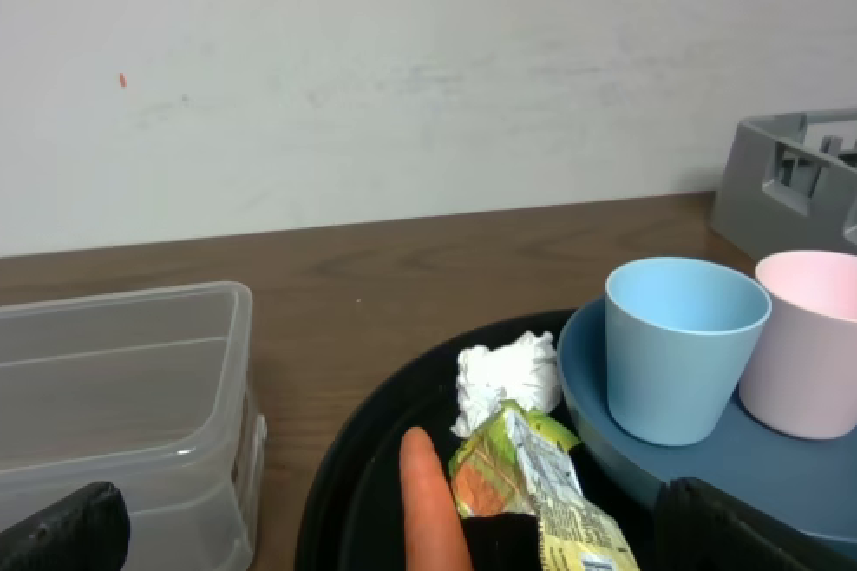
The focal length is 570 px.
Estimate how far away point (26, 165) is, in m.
0.558
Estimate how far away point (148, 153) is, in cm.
56.2
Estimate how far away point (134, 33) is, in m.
0.507
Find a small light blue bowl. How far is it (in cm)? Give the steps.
Position in the image: (689, 309)
Endpoints: (688, 259), (688, 443)
Apparent span = 443 - 259 = 184 px
True span ~ 10.0 cm
Distance from the camera = focal length * true span / apparent span = 570 * 10.0 / 184 = 31.0 cm
